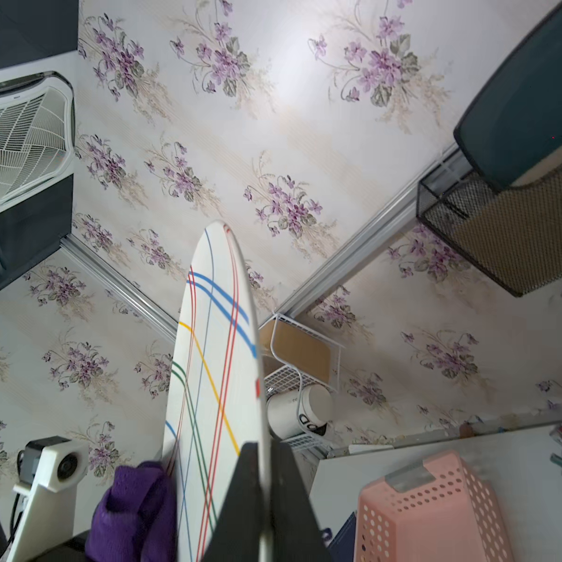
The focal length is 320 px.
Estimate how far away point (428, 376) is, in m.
0.60
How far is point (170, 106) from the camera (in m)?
0.52
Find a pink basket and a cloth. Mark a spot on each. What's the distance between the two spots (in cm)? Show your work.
Pink basket: pixel (439, 521), depth ~ 50.1 cm
Cloth: pixel (133, 520), depth ~ 22.0 cm
Difference in the image plane ~ 42.6 cm
Depth difference = 50.1 - 22.0 = 28.1 cm
Straight-line distance = sqrt(difference in the image plane**2 + depth difference**2) = sqrt(42.6**2 + 28.1**2) = 51.0 cm
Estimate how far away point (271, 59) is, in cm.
41.7
